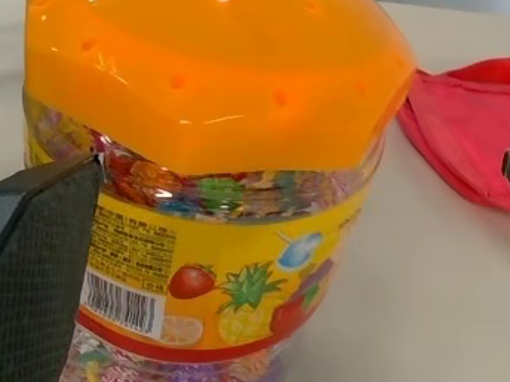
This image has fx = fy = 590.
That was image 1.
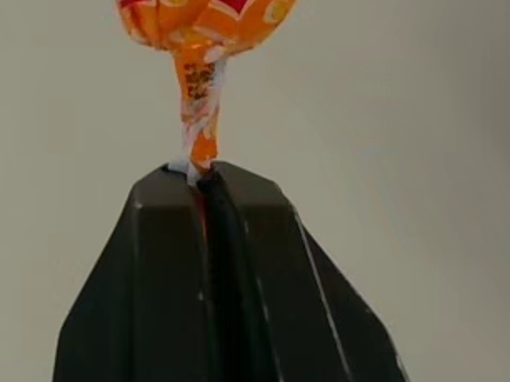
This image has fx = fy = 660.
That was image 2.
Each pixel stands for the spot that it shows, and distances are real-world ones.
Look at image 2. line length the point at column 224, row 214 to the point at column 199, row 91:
0.026 meters
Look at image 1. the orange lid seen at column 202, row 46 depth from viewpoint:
0.158 meters
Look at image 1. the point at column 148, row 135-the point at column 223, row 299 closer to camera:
The point at column 148, row 135
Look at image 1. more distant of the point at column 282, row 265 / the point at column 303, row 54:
The point at column 282, row 265
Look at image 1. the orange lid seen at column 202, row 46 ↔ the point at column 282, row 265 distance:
0.081 meters
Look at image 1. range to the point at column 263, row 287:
0.205 meters
